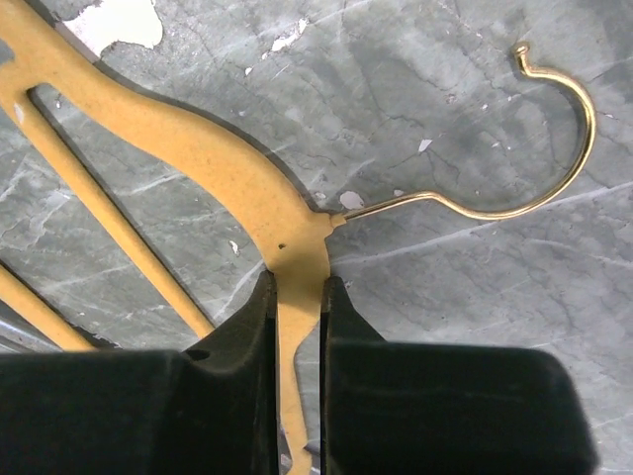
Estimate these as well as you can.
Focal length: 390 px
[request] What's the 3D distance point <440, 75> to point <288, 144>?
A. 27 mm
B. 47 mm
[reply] B.
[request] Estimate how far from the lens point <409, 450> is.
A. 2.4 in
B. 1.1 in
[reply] B.
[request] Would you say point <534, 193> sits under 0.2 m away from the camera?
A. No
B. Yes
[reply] B.
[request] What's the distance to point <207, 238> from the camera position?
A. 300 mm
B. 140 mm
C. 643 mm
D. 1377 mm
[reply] B.
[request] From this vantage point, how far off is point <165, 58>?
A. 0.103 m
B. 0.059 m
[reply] A.
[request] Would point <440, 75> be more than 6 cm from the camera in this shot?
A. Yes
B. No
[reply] A.
